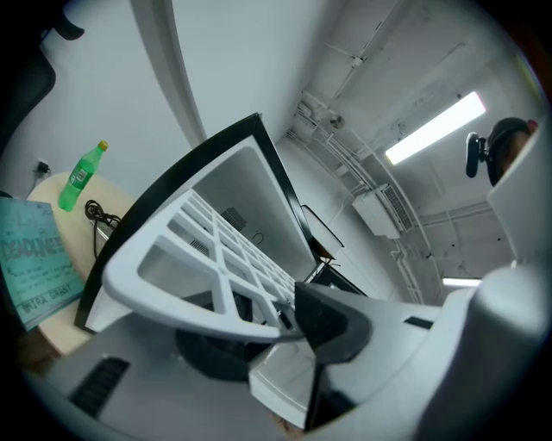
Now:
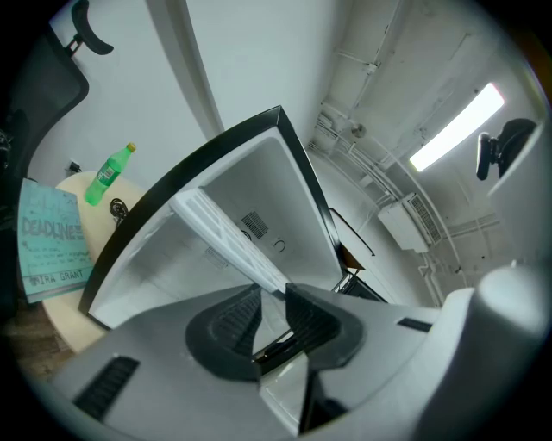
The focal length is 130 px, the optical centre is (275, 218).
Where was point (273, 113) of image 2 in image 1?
[250, 121]
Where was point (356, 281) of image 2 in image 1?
[329, 269]
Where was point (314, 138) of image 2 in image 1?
[293, 126]
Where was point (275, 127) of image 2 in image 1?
[252, 136]
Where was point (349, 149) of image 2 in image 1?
[327, 139]
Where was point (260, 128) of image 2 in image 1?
[238, 137]
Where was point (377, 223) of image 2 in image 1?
[351, 211]
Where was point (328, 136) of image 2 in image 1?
[306, 125]
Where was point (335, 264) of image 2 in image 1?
[308, 254]
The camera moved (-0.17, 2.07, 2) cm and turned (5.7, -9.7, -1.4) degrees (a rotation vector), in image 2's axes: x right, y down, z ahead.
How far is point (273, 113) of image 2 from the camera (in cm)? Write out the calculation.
Match in image 1: (250, 121)
Lens distortion: too large to triangulate
Depth ≈ 12.8 cm
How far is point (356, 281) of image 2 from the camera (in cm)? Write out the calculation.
Match in image 1: (329, 269)
Lens distortion: too large to triangulate
Depth ≈ 27.9 cm
